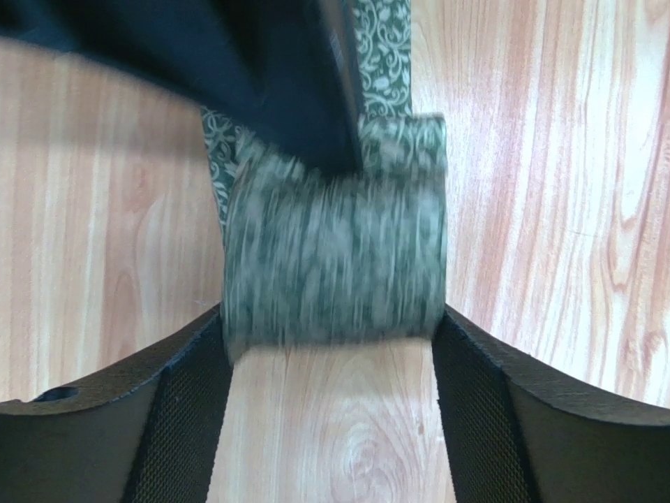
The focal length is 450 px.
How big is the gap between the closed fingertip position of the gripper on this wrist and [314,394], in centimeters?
4.6

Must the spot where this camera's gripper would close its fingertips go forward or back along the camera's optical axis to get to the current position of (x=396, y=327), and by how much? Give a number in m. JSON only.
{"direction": "back", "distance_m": 0.024}

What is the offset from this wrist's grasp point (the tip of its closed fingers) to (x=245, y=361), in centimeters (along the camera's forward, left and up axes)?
(2.7, 3.5, -2.2)

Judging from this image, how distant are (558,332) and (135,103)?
0.184 m

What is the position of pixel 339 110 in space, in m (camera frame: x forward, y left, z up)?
(0.110, -0.001, 0.034)

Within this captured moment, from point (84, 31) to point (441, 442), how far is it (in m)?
0.176

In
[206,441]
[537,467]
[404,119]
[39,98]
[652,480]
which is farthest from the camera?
[39,98]

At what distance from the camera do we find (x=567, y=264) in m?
0.174

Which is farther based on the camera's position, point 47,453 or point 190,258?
point 190,258

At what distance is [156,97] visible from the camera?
0.554ft

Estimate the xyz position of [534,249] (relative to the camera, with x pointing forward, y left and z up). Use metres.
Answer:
(0.173, -0.077, 0.001)

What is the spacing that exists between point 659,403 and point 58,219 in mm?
246

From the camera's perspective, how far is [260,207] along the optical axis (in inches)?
4.84

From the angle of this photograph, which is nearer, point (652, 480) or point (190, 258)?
point (652, 480)

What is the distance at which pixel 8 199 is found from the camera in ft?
0.563

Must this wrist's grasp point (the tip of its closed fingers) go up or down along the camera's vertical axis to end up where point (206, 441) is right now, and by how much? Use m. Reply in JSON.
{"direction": "down", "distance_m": 0.027}

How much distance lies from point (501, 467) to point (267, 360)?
108 millimetres

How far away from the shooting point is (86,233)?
17.3 centimetres

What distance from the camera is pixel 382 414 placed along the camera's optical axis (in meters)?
0.178

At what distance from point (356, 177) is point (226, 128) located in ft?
0.198

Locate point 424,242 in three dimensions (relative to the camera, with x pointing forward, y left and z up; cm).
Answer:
(12.0, -2.4, 0.2)

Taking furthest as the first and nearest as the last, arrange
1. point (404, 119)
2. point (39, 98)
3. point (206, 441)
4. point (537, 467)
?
point (39, 98) → point (404, 119) → point (206, 441) → point (537, 467)

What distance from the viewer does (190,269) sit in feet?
0.569

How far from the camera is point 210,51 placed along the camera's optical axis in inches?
3.77

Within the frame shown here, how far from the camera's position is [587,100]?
0.169m

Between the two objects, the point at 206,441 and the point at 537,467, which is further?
the point at 206,441

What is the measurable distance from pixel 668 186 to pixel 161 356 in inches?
7.36
